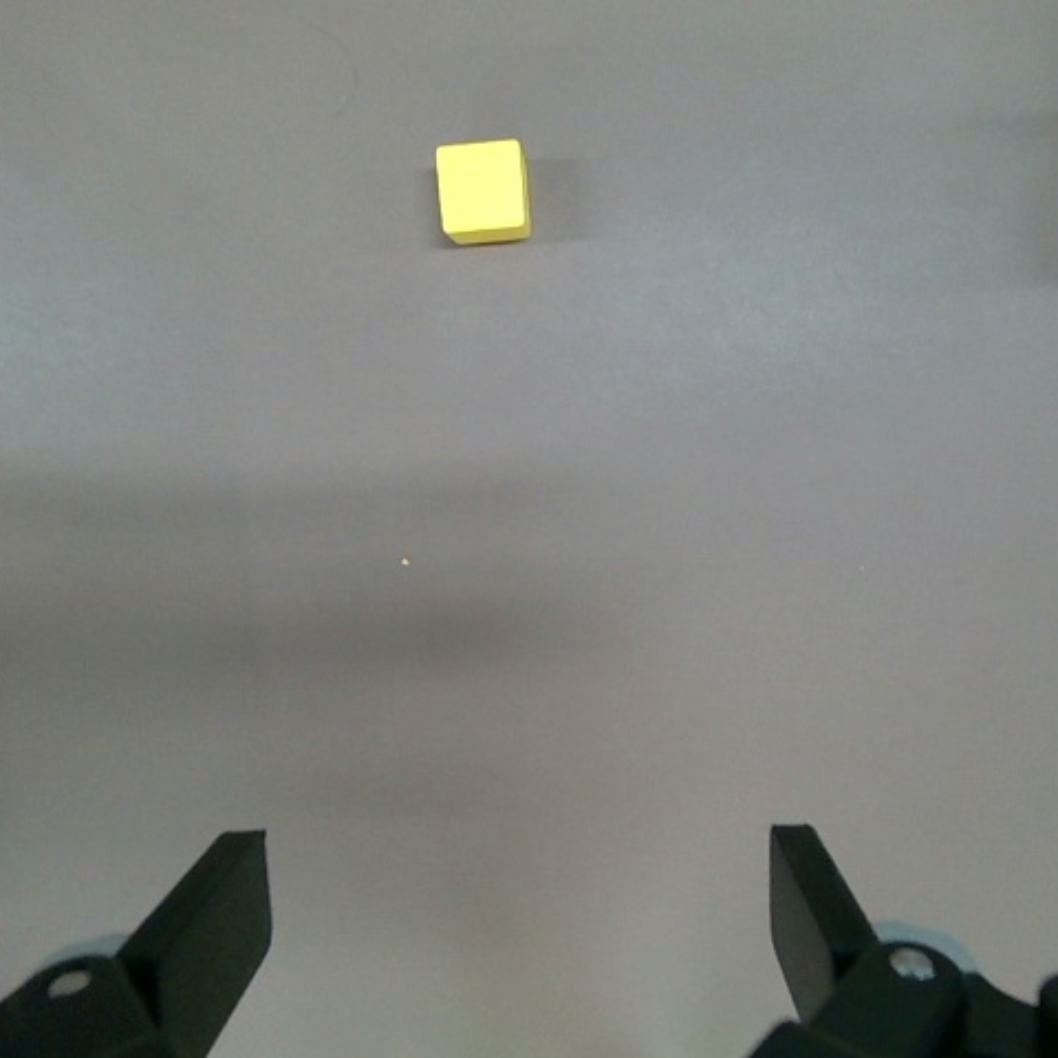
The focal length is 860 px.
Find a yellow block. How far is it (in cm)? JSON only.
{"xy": [486, 203], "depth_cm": 50.0}
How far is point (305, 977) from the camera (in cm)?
65.0
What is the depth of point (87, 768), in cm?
62.8
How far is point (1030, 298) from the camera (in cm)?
54.5
